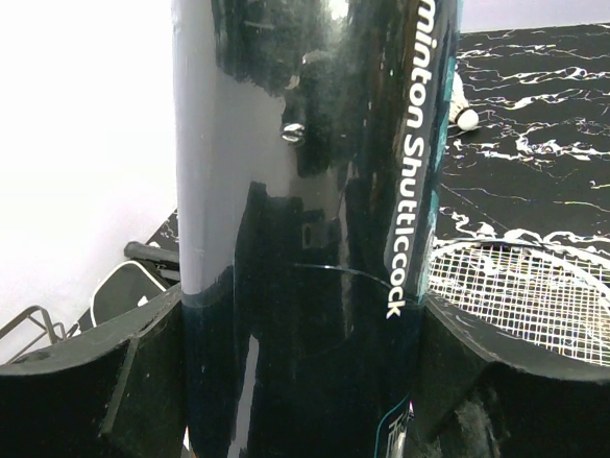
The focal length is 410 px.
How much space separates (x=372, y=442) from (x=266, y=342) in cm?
3.9

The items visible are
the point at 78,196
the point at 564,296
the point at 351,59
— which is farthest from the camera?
the point at 78,196

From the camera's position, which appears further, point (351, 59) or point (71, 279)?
point (71, 279)

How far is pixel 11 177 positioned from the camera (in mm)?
527

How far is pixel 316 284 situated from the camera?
0.082 meters

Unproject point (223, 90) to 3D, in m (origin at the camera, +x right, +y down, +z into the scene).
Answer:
(-0.015, -0.026, 0.077)

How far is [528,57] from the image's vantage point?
594 mm

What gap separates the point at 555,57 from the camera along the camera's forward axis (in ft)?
1.871

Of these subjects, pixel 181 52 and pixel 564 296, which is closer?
pixel 181 52

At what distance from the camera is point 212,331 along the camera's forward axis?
9.3 cm

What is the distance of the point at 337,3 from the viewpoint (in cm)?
6.9

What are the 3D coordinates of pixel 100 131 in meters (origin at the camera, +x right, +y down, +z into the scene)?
(-0.300, -0.142, 0.595)

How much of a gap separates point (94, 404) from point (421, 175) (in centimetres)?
7.7

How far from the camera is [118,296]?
1.871ft

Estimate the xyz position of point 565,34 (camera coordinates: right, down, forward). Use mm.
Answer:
(382, -285, 591)

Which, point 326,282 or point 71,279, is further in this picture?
point 71,279

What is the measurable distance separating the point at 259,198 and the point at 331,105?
0.86 inches

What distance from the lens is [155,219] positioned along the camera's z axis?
0.700 m

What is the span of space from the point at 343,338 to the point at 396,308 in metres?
0.014

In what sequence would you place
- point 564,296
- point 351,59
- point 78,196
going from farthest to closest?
point 78,196, point 564,296, point 351,59

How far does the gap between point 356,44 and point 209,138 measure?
33 millimetres

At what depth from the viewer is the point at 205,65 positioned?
0.258 feet

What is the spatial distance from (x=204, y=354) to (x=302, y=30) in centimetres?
7.3
